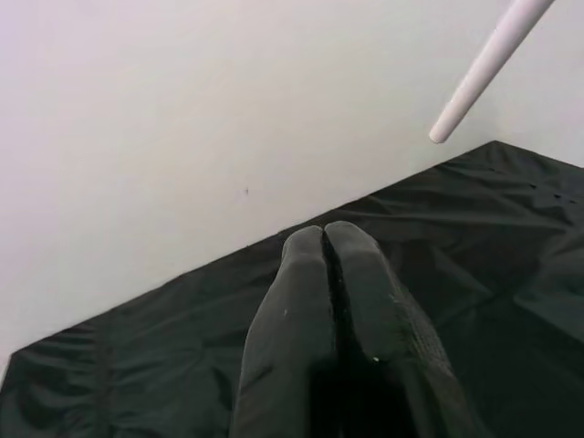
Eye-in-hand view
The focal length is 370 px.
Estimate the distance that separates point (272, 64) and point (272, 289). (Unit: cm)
Around 45.2 centimeters.

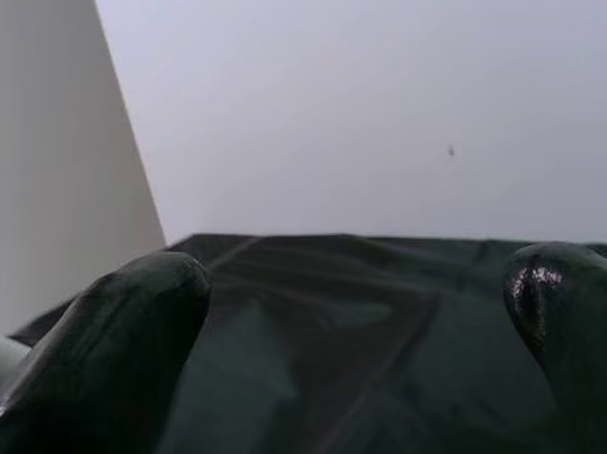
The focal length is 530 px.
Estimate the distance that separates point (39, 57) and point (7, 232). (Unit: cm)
Around 28.9 centimeters.

